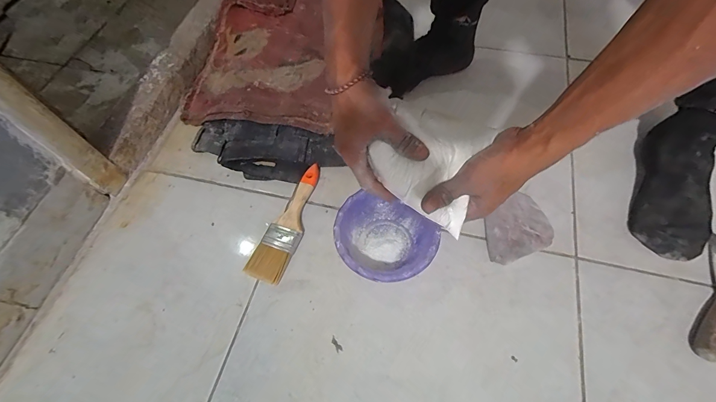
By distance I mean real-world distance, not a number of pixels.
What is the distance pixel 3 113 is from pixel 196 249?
0.833 ft

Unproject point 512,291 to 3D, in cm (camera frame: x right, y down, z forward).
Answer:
(19.7, 11.5, 42.9)

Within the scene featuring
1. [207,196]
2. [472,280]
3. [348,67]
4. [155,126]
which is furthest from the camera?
[155,126]

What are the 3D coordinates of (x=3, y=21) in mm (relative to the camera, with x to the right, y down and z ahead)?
(-879, -444, 836)

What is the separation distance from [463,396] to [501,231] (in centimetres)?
21.0

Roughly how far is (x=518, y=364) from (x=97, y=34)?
1062 millimetres

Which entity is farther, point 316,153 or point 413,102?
point 413,102

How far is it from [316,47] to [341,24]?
36.4 centimetres

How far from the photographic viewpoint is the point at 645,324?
40.1 cm

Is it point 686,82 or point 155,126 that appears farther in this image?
point 155,126

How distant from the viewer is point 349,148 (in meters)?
0.343

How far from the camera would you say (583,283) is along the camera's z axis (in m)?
0.432

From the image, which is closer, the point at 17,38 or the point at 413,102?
the point at 413,102

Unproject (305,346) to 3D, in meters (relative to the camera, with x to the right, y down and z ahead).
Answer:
(-0.063, 0.178, 0.410)

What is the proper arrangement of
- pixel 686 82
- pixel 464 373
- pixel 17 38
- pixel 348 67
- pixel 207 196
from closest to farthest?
pixel 686 82, pixel 348 67, pixel 464 373, pixel 207 196, pixel 17 38

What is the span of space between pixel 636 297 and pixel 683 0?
352mm

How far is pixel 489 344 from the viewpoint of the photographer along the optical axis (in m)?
0.401

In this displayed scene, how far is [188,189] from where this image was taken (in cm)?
53.4

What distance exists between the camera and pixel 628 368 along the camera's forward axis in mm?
381

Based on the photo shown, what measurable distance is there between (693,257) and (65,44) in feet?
4.044

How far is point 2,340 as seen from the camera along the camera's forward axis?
0.414 m

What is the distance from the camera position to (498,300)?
424mm

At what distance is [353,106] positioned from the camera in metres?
0.325
